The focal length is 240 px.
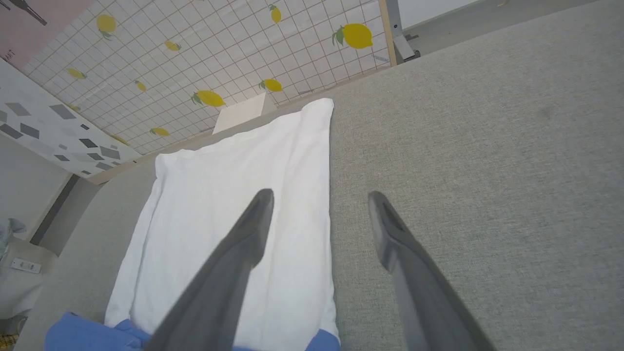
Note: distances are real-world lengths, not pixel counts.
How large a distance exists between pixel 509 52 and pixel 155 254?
0.48 meters

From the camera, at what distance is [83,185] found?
1628 millimetres

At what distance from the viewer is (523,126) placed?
202mm

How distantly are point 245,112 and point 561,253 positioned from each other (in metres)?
0.90

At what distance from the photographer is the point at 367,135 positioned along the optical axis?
10.65 inches

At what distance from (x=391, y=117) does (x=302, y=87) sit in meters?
0.70

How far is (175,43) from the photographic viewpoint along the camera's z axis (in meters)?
0.78

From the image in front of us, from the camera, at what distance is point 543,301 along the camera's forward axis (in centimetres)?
13.8

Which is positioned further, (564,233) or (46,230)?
(46,230)

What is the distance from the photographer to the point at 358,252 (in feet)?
0.65

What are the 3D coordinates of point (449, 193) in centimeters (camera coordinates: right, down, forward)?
(11.2, 1.6, 19.5)

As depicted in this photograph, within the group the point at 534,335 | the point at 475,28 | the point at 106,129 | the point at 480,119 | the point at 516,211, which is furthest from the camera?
the point at 106,129

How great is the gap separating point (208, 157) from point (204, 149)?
0.03 meters

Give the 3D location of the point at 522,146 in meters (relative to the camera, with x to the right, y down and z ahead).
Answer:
(0.171, -0.023, 0.192)

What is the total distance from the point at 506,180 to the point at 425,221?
0.225 feet

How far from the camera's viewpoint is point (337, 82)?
0.88 m

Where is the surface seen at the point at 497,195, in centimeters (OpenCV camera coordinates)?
(14.0, 1.6, 18.0)

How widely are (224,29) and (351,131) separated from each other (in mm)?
691

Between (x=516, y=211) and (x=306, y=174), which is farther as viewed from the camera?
(x=306, y=174)

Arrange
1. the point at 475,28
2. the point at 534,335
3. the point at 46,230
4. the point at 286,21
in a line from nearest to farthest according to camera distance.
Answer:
the point at 534,335 → the point at 286,21 → the point at 475,28 → the point at 46,230

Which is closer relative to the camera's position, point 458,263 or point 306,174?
point 458,263

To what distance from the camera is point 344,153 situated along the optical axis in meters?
0.27

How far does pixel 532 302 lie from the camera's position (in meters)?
0.14
